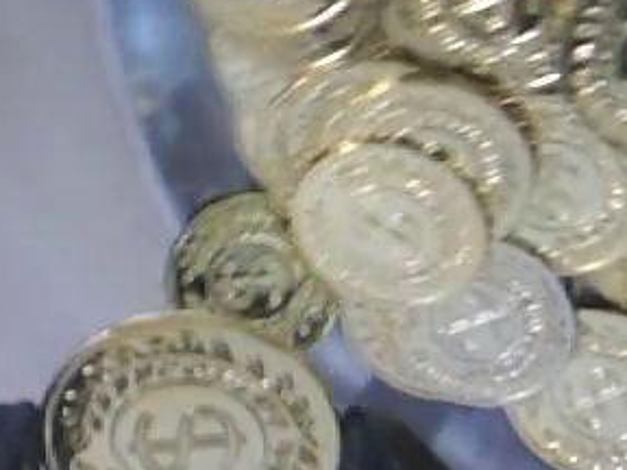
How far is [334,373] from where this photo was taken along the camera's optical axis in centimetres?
21.7

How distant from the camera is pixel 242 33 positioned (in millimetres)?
190

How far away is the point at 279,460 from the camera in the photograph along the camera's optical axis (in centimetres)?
11.5

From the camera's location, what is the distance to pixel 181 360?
0.368 ft

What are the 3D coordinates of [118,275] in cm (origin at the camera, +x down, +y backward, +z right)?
(0.9, -23.6, -4.3)

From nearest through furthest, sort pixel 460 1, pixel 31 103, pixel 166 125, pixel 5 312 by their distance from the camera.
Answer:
pixel 460 1 < pixel 166 125 < pixel 31 103 < pixel 5 312

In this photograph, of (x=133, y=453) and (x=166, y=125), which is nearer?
(x=133, y=453)

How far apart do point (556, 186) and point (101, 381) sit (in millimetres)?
100

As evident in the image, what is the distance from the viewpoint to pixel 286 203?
0.20 meters

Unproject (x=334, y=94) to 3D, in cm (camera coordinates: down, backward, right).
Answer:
(-2.5, -18.9, 0.4)

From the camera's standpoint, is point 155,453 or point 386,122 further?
point 386,122

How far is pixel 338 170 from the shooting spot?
0.631ft

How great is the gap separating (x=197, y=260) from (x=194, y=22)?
0.04m

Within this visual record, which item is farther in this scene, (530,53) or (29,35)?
(29,35)

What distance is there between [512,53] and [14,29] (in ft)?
0.33

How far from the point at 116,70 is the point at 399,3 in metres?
0.05

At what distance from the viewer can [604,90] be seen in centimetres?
17.7

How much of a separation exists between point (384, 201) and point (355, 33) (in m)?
0.03

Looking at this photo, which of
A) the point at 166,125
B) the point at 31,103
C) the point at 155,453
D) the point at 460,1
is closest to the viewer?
the point at 155,453

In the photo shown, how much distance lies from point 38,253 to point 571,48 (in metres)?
0.13

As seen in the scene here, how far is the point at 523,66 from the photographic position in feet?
0.59

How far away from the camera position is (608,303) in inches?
7.77

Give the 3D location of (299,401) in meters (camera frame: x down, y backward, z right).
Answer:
(0.017, -0.114, -0.002)
